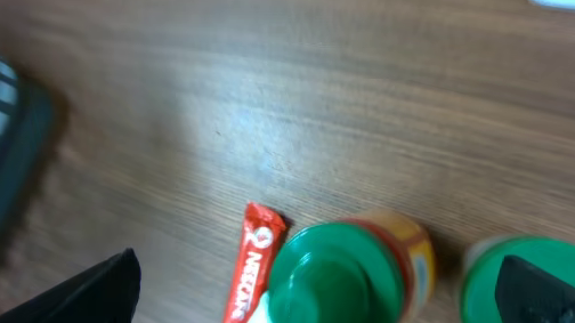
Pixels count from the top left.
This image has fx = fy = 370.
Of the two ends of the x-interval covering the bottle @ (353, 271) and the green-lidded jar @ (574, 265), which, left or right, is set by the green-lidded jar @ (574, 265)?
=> right
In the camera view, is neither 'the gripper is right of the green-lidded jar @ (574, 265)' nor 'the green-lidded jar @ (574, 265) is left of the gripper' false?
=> no
